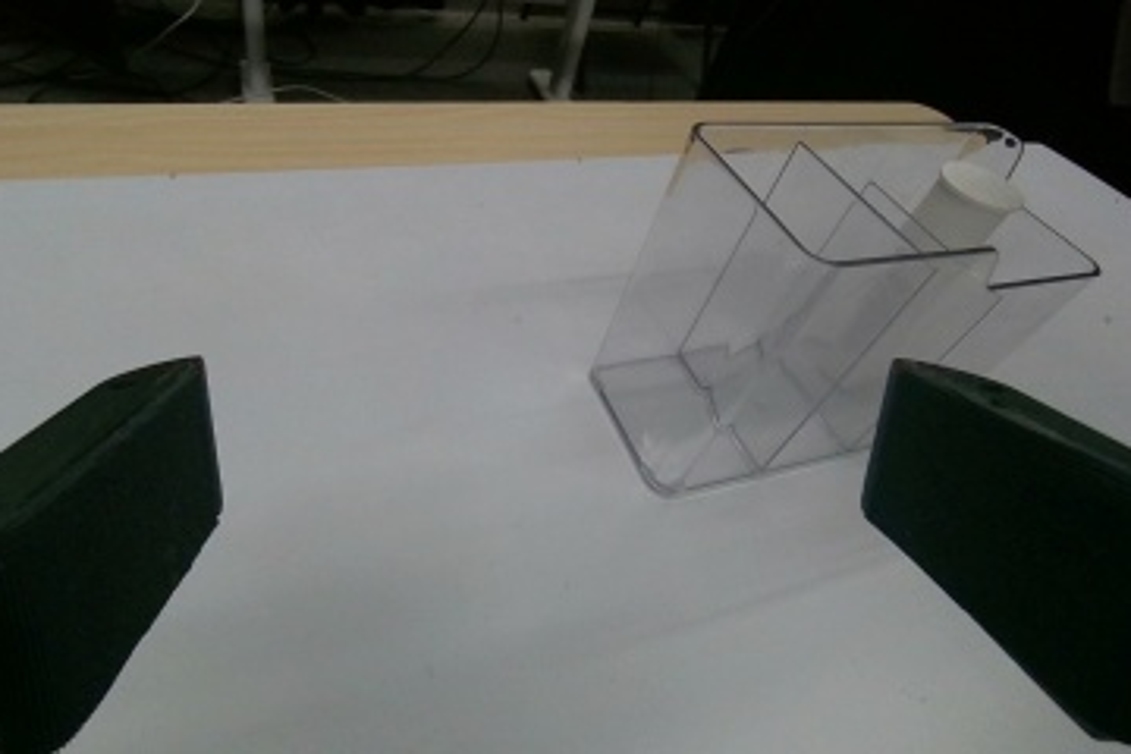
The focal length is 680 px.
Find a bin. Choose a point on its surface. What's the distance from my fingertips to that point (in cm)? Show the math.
Where the fingertips would meet: pixel (554, 422), depth ≈ 11.4 cm
Bin: pixel (808, 334), depth ≈ 17.2 cm
Ahead = object depth - fingertip depth = 17.2 - 11.4 = 5.8 cm
Right of the fingertips ≈ 6.9 cm
Down from the fingertips ≈ -1.8 cm
Total distance = sqrt(ahead^2 + right^2 + down^2) = sqrt(5.8^2 + 6.9^2 + (-1.8)^2) = 9.2 cm
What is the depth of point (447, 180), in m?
0.329
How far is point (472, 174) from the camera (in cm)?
33.7
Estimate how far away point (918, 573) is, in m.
0.227
